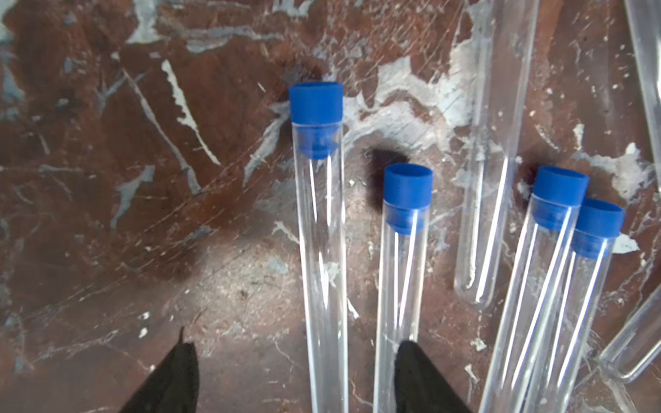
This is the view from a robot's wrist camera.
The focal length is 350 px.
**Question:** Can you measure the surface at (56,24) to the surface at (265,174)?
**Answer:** Around 7 centimeters

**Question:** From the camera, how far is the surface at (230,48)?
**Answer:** Around 9 centimeters

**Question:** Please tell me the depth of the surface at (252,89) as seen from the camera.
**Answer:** Around 10 centimeters

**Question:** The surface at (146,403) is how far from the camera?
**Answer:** Around 7 centimeters

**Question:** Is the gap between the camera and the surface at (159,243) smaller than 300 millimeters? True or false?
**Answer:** True

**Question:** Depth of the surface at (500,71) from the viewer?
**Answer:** Around 12 centimeters

